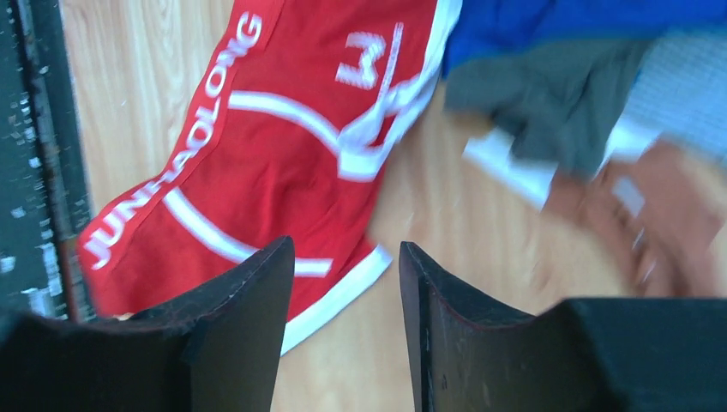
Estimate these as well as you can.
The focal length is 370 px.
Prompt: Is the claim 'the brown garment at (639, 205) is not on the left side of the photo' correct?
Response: yes

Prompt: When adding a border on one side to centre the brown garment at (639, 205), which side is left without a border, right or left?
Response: left

